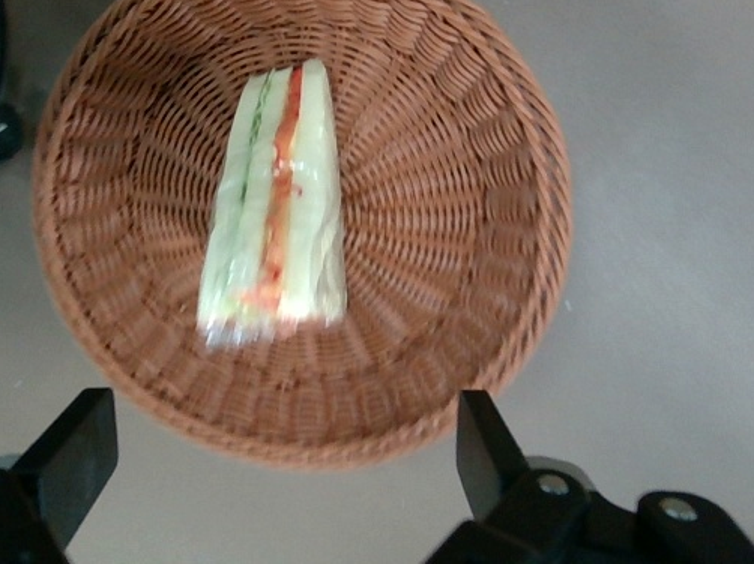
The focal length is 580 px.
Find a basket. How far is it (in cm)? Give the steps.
Location: (451, 144)
Endpoints: (98, 363), (505, 38)
Size in pixels = √((505 − 98)² + (363 − 38)²) = 521 px
Physical size ≈ 28.9 cm
Distance from the camera = focal length × physical size ÷ size in pixels = 580 × 28.9 ÷ 521 = 32.2 cm
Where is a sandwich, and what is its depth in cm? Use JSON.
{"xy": [274, 210], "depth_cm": 26.4}
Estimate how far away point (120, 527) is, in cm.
43.5
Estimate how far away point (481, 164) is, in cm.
33.6
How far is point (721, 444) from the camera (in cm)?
37.0
